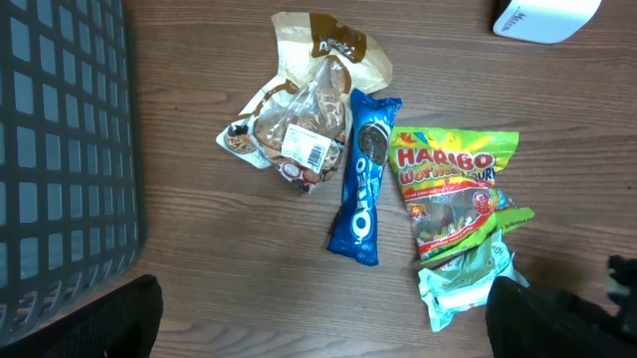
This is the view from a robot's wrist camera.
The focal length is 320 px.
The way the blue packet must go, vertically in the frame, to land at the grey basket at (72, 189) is up.
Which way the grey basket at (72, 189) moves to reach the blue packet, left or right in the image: right.
